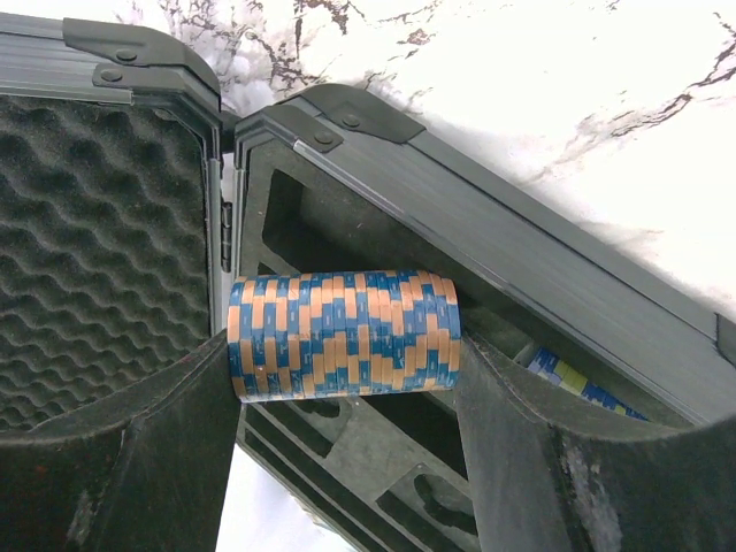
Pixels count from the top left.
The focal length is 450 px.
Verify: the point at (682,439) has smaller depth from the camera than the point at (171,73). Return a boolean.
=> true
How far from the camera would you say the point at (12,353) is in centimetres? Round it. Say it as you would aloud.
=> twenty-six centimetres
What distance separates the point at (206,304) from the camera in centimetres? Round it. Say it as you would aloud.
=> twenty-six centimetres
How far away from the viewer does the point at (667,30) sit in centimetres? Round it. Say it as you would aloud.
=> twelve centimetres
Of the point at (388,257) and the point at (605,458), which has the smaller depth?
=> the point at (605,458)
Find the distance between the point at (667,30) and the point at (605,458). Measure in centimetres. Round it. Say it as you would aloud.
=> twelve centimetres
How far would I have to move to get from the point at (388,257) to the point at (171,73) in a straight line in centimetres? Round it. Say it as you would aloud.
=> nine centimetres
